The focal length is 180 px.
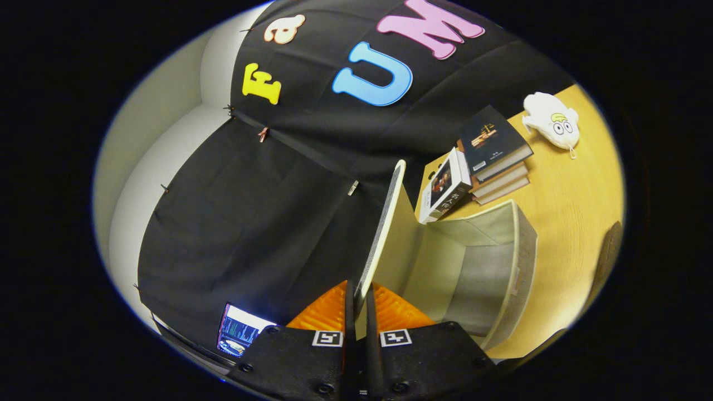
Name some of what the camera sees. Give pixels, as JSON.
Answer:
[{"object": "box", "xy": [490, 267]}, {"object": "worktop", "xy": [574, 206]}]

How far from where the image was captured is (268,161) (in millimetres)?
1047

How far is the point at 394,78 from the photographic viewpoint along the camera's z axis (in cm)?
54.7

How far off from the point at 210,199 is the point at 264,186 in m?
0.389

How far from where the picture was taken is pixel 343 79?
615 millimetres

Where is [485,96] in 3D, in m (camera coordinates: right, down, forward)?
(0.478, -0.495, 0.446)

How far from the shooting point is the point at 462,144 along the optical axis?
1.633ft

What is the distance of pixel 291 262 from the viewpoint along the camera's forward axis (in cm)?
92.1

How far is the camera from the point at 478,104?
0.497m

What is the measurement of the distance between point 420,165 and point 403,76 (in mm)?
539

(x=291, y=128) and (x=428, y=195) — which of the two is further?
(x=291, y=128)

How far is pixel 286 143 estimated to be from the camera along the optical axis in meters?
1.095

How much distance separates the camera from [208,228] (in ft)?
2.629

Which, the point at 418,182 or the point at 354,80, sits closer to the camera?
the point at 354,80

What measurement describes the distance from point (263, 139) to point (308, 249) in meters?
0.907

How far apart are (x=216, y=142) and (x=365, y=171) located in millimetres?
1146

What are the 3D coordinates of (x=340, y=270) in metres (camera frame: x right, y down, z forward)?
(-0.124, 0.417, 0.989)

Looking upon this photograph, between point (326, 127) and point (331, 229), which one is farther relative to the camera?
point (331, 229)
